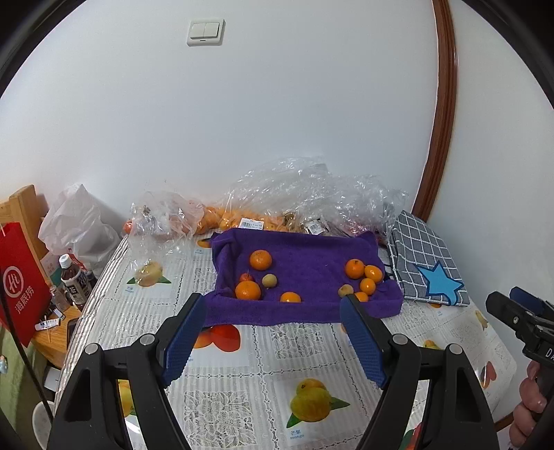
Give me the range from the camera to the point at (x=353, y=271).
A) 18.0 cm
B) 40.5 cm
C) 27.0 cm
B) 40.5 cm
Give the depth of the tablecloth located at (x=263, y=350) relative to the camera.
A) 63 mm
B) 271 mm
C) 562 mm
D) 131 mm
B) 271 mm
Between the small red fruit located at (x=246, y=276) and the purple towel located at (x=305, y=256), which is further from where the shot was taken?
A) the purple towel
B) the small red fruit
A) the purple towel
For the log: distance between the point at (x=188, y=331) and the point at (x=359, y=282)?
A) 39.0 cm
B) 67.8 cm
A) 39.0 cm
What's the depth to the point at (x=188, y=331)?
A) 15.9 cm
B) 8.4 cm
B) 8.4 cm
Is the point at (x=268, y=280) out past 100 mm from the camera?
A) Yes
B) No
A) Yes
